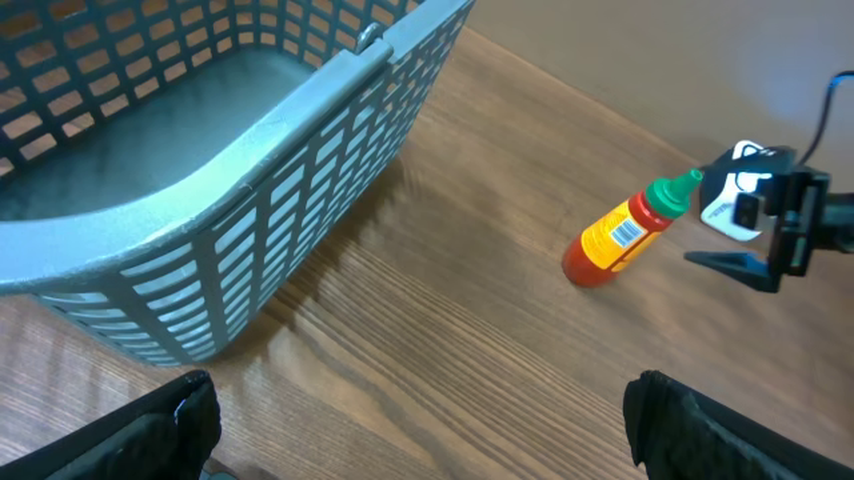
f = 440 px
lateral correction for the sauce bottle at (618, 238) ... right
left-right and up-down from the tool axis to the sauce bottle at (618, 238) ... right by 19.4 cm, down by 12.0 cm
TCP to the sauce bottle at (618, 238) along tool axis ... 32.8 cm
